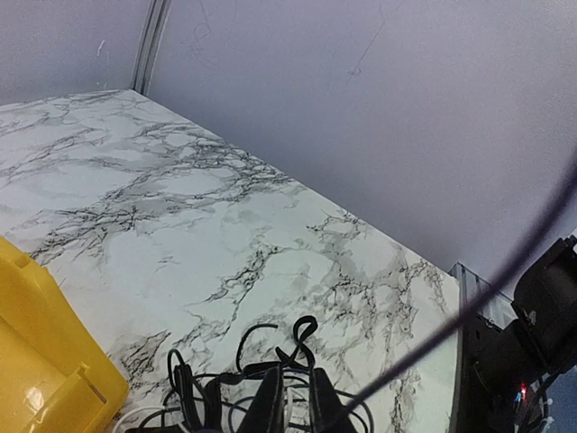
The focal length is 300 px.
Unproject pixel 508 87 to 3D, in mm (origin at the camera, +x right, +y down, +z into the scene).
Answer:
(287, -181, 311)

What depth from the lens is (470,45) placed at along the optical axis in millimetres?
315

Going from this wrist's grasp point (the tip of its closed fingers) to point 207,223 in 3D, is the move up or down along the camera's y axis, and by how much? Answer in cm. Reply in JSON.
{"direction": "up", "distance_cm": 5.3}

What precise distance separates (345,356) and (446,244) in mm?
299

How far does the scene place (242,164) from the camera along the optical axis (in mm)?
416

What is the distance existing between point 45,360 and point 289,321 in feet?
0.565

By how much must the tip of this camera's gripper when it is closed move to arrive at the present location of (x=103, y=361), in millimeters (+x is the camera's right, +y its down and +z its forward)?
(-84, 7, 12)

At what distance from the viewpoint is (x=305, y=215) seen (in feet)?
1.193

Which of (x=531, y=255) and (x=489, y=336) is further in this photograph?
(x=531, y=255)

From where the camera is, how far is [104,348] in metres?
0.148

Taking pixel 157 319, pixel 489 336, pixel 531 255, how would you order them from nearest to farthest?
pixel 157 319 → pixel 489 336 → pixel 531 255

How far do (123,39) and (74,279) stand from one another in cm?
55.1

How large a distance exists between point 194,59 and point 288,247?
0.442 metres

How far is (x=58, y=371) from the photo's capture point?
11.8 centimetres

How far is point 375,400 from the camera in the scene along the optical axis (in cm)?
18.8

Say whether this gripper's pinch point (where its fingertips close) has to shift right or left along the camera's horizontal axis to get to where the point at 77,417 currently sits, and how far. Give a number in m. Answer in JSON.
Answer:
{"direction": "left", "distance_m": 0.090}

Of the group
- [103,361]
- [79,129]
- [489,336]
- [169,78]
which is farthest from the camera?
[169,78]

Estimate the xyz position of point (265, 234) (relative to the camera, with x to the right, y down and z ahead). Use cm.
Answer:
(-2.9, 1.1, 30.5)

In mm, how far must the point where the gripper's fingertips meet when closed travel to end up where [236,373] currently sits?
98

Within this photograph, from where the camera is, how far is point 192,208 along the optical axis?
294 mm

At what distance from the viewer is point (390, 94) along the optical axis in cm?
39.1

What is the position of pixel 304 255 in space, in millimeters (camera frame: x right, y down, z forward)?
(10, 32, 299)

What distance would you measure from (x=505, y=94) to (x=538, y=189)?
0.467 ft

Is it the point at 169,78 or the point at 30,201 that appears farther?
the point at 169,78

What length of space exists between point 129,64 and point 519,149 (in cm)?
73.5

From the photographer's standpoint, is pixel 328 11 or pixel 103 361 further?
pixel 328 11

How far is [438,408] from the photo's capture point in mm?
195
